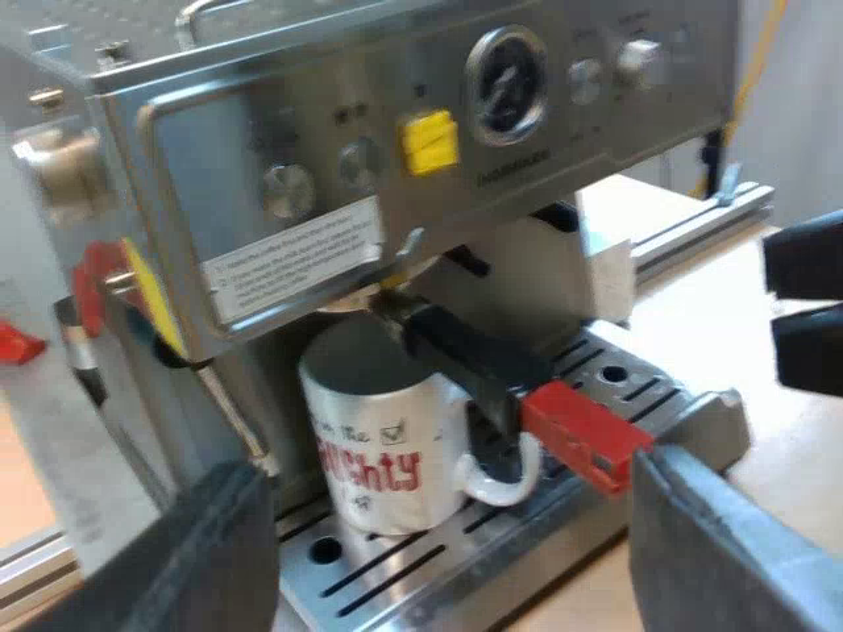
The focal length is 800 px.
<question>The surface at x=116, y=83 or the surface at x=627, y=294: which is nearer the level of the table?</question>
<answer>surface at x=627, y=294</answer>
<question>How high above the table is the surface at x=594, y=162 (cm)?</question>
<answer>22.0</answer>
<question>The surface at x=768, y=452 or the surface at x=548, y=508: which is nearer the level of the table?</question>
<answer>surface at x=768, y=452</answer>
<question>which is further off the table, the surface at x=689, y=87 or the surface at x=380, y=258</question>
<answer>surface at x=689, y=87</answer>
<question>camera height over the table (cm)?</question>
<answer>34.8</answer>
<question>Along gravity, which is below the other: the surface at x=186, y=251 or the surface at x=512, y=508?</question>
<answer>surface at x=512, y=508</answer>
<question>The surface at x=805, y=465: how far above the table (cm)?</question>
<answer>0.0</answer>
